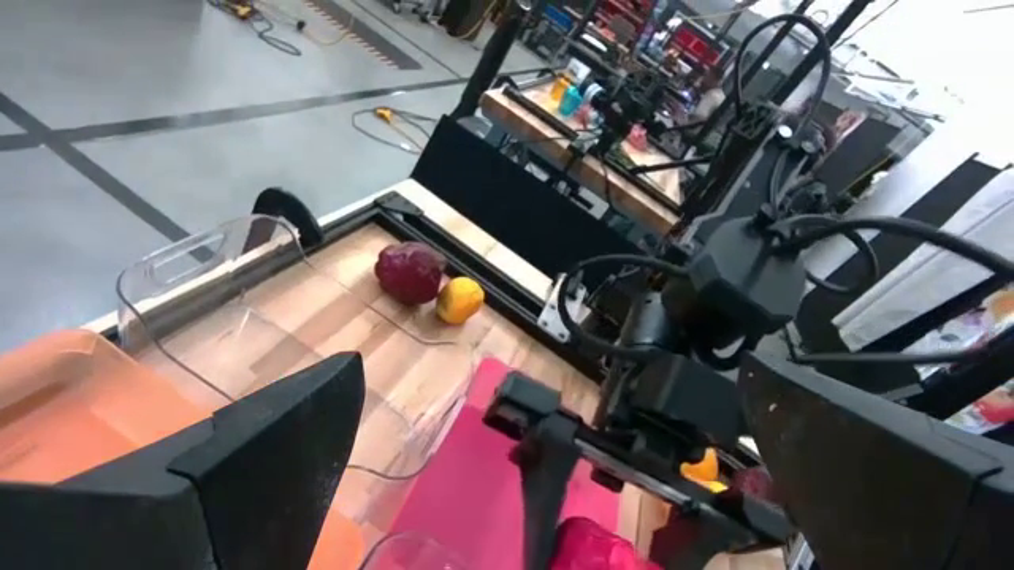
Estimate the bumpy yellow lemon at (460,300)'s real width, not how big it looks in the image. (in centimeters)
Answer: Roughly 6.5 cm.
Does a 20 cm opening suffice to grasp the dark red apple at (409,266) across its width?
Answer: Yes.
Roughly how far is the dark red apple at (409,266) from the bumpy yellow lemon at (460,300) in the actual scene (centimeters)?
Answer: Roughly 7.6 cm.
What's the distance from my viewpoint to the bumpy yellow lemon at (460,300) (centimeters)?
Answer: Roughly 65.3 cm.
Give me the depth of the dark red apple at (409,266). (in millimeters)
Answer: Roughly 629 mm.
